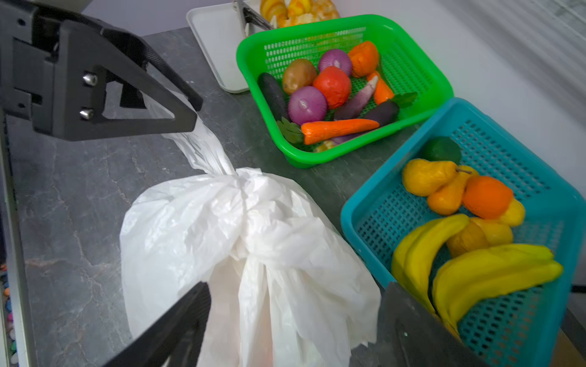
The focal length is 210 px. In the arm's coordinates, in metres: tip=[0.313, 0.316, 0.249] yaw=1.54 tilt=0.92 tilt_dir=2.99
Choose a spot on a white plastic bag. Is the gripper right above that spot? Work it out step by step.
White plastic bag: at (233, 228)
Going straight down, the gripper lands at: (280, 289)
Error right in the picture ~ -0.038 m
Error up in the picture ~ 0.040 m
Picture right, in the arm's axes = (cos(yaw), sin(yaw)) = (cos(1.54), sin(1.54)) = (0.031, 1.000)
Picture up, in the arm's axes = (-sin(yaw), cos(yaw)) = (-1.000, 0.031)
Move = error right * picture right + error up * picture up = -0.038 * (0.031, 1.000) + 0.040 * (-1.000, 0.031) = (-0.041, -0.037) m
New position = tip + move = (0.313, 0.316) + (-0.041, -0.037) = (0.272, 0.279) m
Length of the move = sqrt((-0.041)**2 + (-0.037)**2) = 0.055 m
Lined up (within 0.02 m)? 0.055 >= 0.02, so no
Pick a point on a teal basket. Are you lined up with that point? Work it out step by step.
Teal basket: at (507, 329)
Going straight down, the gripper lands at: (280, 289)
Error right in the picture ~ 0.300 m
Error up in the picture ~ -0.051 m
Picture right, in the arm's axes = (cos(yaw), sin(yaw)) = (cos(1.54), sin(1.54)) = (0.031, 1.000)
Picture up, in the arm's axes = (-sin(yaw), cos(yaw)) = (-1.000, 0.031)
Move = error right * picture right + error up * picture up = 0.300 * (0.031, 1.000) + (-0.051) * (-1.000, 0.031) = (0.060, 0.298) m
New position = tip + move = (0.313, 0.316) + (0.060, 0.298) = (0.373, 0.614) m
Length of the move = sqrt(0.060**2 + 0.298**2) = 0.304 m
Lined up (within 0.02 m)? 0.304 >= 0.02, so no
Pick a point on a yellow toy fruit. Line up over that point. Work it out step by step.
Yellow toy fruit: at (497, 231)
Going straight down, the gripper lands at: (280, 289)
Error right in the picture ~ 0.367 m
Error up in the picture ~ 0.070 m
Picture right, in the arm's axes = (cos(yaw), sin(yaw)) = (cos(1.54), sin(1.54)) = (0.031, 1.000)
Picture up, in the arm's axes = (-sin(yaw), cos(yaw)) = (-1.000, 0.031)
Move = error right * picture right + error up * picture up = 0.367 * (0.031, 1.000) + 0.070 * (-1.000, 0.031) = (-0.059, 0.369) m
New position = tip + move = (0.313, 0.316) + (-0.059, 0.369) = (0.254, 0.685) m
Length of the move = sqrt((-0.059)**2 + 0.369**2) = 0.374 m
Lined up before the move (within 0.02 m)? 0.374 >= 0.02, so no
